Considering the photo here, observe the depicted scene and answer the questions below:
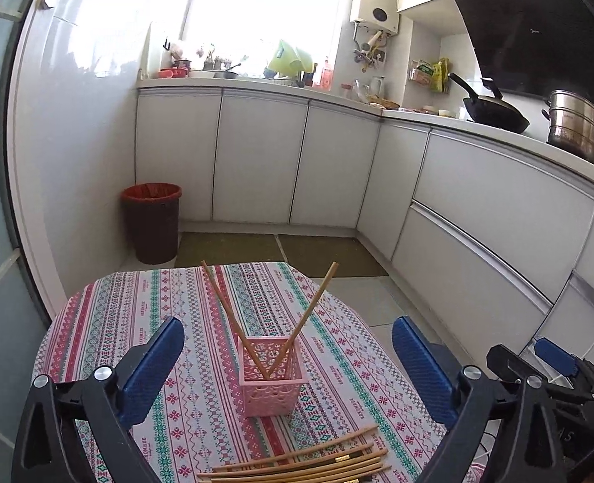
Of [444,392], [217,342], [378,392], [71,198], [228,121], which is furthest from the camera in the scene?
[228,121]

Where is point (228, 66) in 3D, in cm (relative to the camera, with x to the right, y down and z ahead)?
(-44.3, -116.2, 136.2)

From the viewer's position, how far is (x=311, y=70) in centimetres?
129.8

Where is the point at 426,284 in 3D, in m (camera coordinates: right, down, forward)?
(0.514, 0.167, 0.917)

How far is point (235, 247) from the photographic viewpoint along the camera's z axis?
1.216 m

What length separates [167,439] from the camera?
0.226 meters

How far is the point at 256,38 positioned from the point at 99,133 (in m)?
1.304

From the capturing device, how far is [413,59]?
4.088 feet

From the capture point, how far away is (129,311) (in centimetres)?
40.9

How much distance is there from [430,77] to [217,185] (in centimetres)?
146.9

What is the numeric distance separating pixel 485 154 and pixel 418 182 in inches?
14.00

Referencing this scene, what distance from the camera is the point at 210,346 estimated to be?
392 mm

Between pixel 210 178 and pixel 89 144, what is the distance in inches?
24.94

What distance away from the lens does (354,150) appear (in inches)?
49.01

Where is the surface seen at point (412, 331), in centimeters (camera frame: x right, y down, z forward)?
(4.8, 3.7, 9.4)

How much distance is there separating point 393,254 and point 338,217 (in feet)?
1.331

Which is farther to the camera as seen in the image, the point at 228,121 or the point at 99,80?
the point at 228,121

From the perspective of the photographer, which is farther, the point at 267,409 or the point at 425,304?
the point at 425,304

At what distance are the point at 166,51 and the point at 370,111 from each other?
4.065 ft

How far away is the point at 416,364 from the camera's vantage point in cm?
8.4

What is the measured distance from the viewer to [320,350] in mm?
429

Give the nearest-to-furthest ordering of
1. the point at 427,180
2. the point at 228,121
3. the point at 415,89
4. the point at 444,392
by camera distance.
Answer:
1. the point at 444,392
2. the point at 427,180
3. the point at 228,121
4. the point at 415,89

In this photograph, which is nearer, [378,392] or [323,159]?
[378,392]
